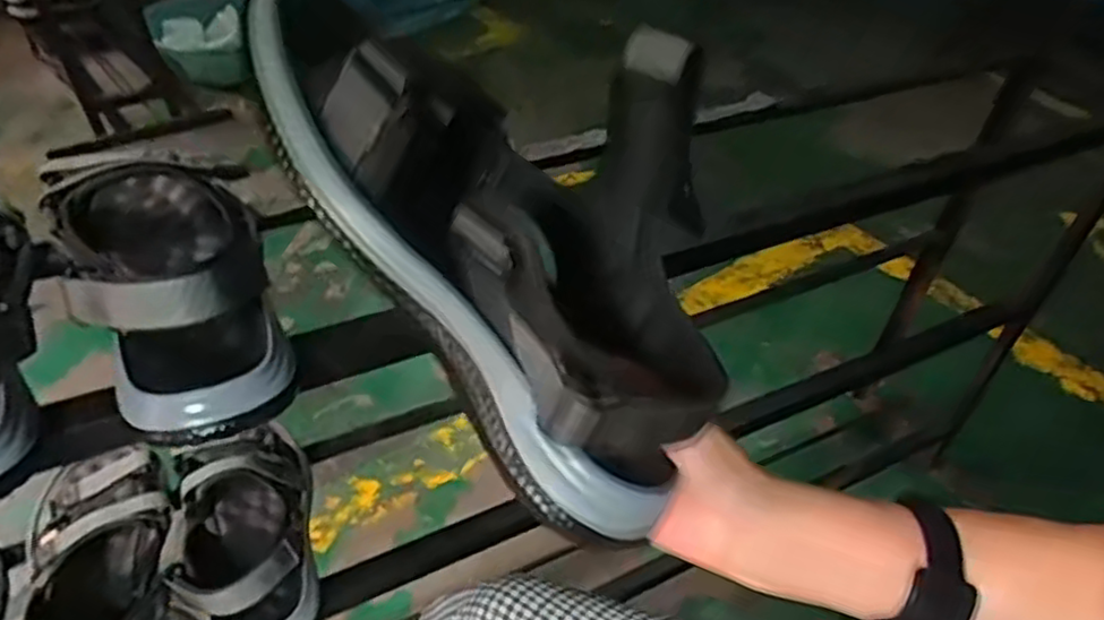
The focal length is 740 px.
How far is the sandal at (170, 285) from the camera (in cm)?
45.3
